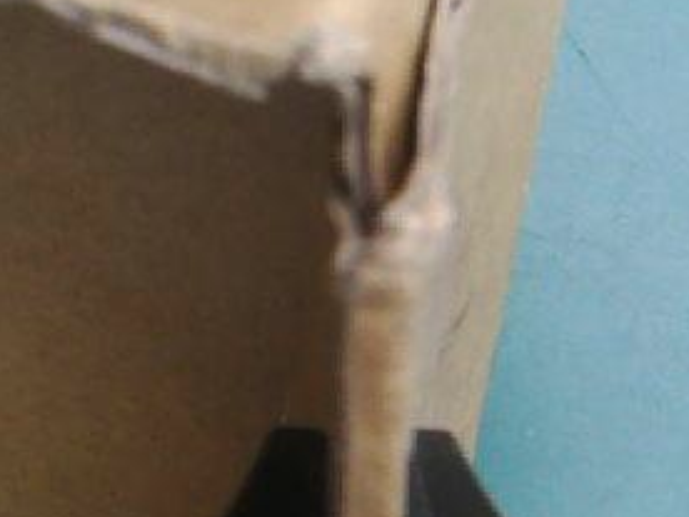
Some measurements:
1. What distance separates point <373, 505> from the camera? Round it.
Approximately 9 centimeters.
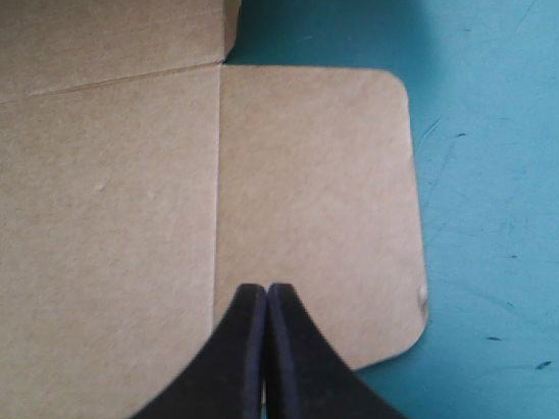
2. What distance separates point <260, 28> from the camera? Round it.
Approximately 28 centimeters.
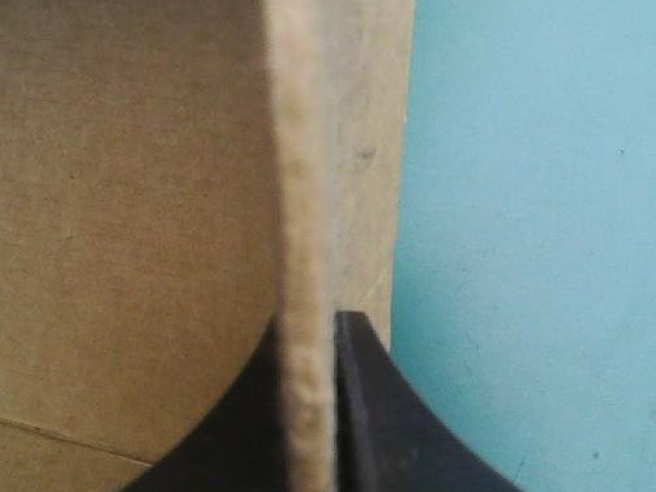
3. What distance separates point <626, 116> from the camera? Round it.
Approximately 39 centimeters.
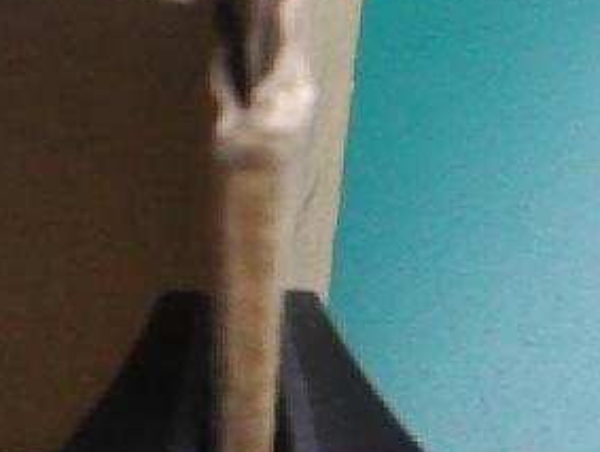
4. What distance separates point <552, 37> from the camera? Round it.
Approximately 34 centimeters.
